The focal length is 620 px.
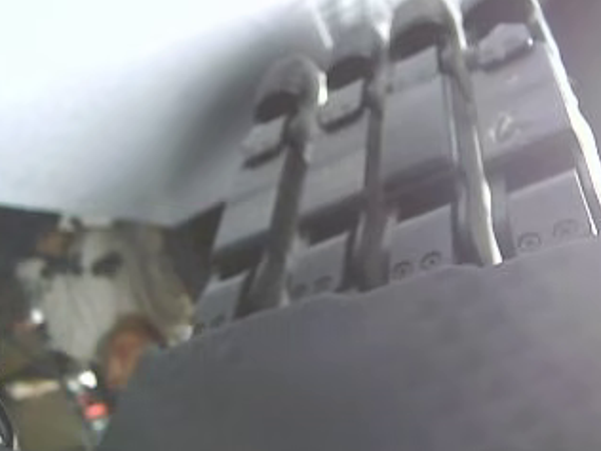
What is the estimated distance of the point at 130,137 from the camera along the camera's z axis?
0.54 metres

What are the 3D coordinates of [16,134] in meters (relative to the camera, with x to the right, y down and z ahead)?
(-0.195, -0.063, 0.424)

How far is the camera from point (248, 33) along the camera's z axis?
45.5cm

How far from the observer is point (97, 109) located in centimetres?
45.1

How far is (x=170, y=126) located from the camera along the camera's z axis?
559 millimetres

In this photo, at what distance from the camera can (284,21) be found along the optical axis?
46.9 centimetres

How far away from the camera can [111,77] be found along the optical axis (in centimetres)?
41.1

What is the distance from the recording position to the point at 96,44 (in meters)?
0.37

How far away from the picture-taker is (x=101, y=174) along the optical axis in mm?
587

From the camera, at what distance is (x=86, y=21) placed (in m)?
0.34
